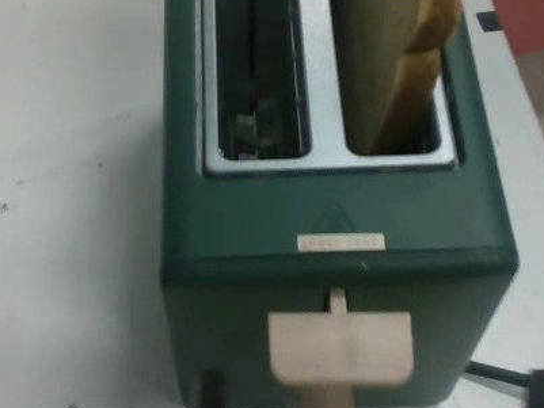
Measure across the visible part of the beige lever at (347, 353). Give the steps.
Actual span ~ 5.2 cm
Opposite edges: (277, 380), (411, 329)
Apparent span = sqrt((411 - 277)**2 + (380 - 329)**2) = 143 px
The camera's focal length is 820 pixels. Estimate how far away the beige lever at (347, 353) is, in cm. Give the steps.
Distance = focal length * actual span / apparent span = 820 * 5.2 / 143 = 29.8 cm
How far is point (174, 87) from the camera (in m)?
0.329
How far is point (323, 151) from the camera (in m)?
0.307
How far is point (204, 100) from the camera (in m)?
0.325
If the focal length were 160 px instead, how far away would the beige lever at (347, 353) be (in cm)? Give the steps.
Distance = focal length * actual span / apparent span = 160 * 5.2 / 143 = 5.8 cm
